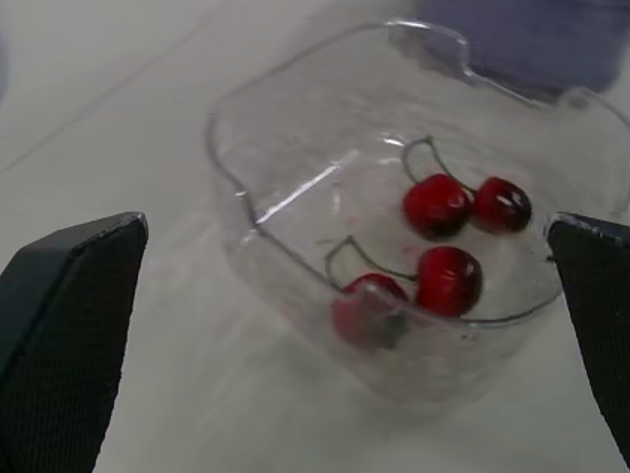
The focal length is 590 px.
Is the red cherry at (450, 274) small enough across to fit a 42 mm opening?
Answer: yes
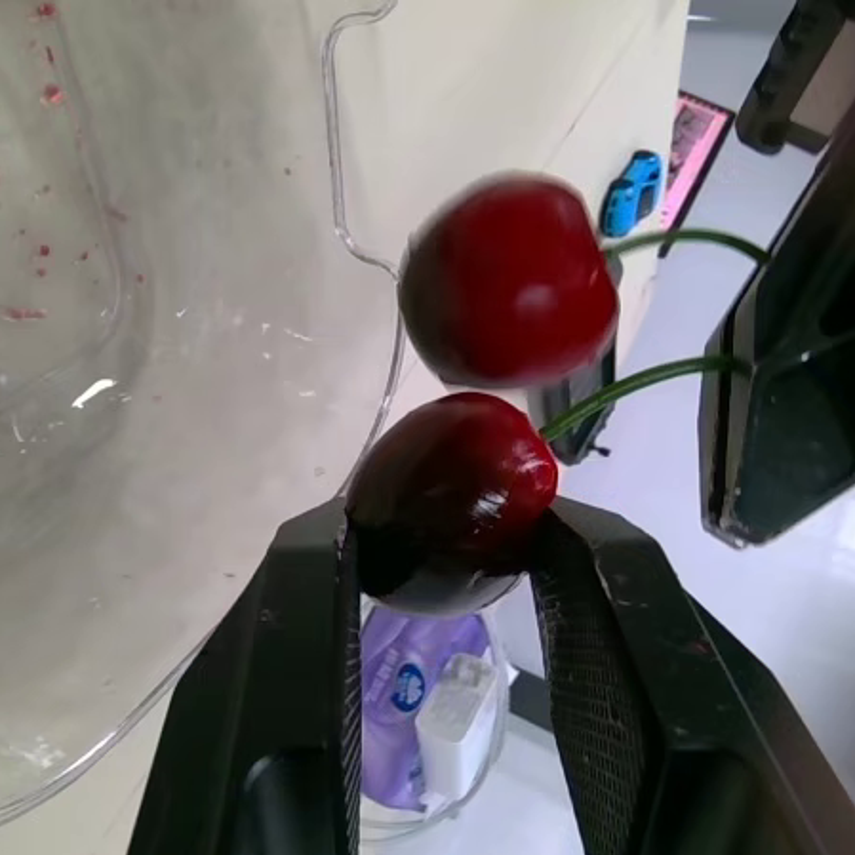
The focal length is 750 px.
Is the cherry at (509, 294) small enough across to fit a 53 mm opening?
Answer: yes
